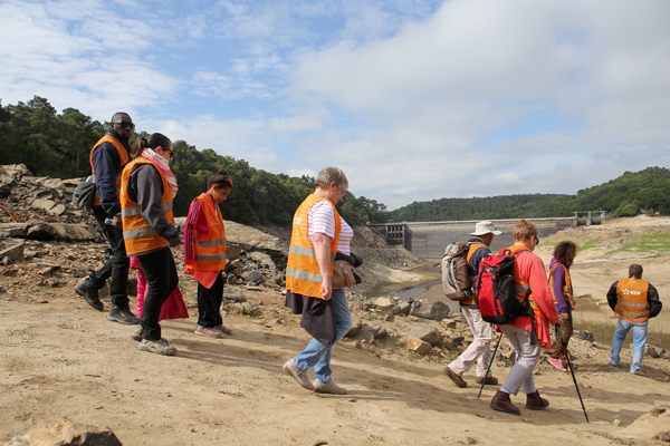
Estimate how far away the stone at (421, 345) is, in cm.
573.0
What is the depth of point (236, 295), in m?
6.465
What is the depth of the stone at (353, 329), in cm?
592.6
